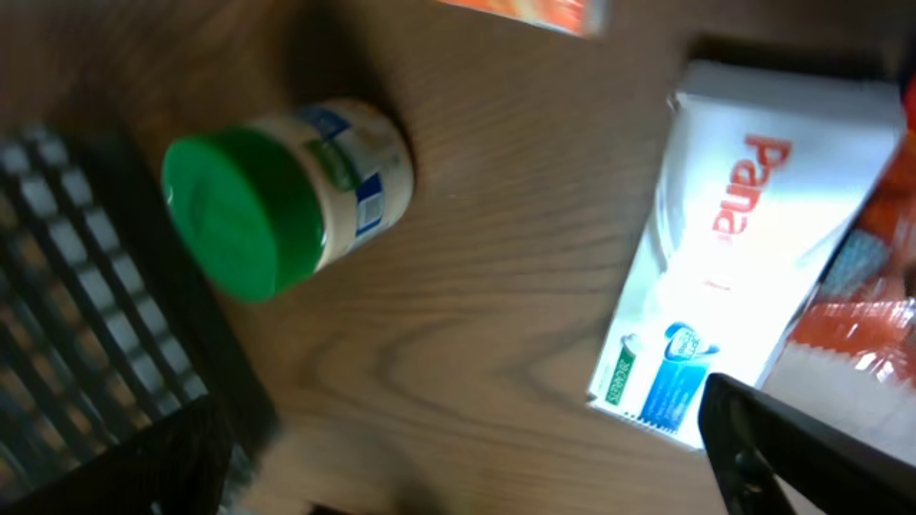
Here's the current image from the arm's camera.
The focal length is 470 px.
For the jar at pixel (x=288, y=186), is its width over 5.2 inches? (Y/N) N
Need the jar at pixel (x=288, y=186)'s length. (in inches) 3.9 inches end to end.
Estimate the camera's range to the white Panadol box at pixel (x=783, y=138). (in inches) Depth: 4.5 inches.
Distance of the jar at pixel (x=288, y=186) from the lens in inches? Around 6.4 inches.
